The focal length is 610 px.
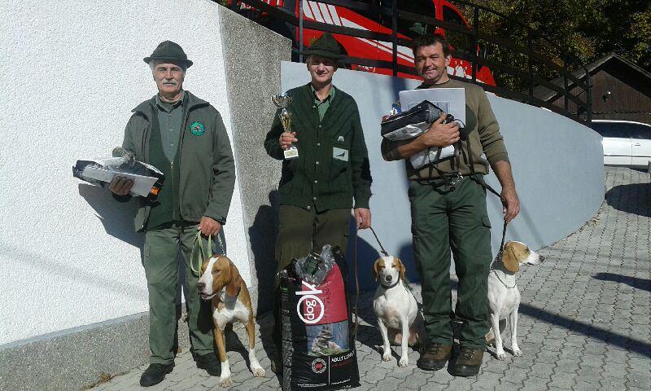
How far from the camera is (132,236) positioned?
4.51 m

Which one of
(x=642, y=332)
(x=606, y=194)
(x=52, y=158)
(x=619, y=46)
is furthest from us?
(x=619, y=46)

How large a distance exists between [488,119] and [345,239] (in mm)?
1288

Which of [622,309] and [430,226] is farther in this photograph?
[622,309]

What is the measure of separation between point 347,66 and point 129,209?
5.27 m

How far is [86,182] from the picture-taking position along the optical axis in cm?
420

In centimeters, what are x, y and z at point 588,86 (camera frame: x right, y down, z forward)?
(529, -218, 1230)

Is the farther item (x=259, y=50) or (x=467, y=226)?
(x=259, y=50)

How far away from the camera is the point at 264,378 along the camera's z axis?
4.20 metres

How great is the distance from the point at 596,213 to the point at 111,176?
397 inches

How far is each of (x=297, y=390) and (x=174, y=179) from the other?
1.59 metres

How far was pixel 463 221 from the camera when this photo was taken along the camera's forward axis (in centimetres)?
420

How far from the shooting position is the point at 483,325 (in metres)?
4.27

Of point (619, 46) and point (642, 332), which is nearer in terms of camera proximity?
point (642, 332)

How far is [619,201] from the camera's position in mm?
12445

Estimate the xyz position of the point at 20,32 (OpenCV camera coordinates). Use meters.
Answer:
(-1.96, -1.05, 3.94)

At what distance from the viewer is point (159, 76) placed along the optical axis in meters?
4.08

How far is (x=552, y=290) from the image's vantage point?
6695 millimetres

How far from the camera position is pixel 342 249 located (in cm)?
428

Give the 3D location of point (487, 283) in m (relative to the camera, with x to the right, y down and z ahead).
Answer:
(1.17, 0.64, 4.41)

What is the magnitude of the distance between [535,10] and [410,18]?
18357mm

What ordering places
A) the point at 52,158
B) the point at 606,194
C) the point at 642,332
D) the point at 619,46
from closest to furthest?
1. the point at 52,158
2. the point at 642,332
3. the point at 606,194
4. the point at 619,46

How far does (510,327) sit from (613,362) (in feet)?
2.46
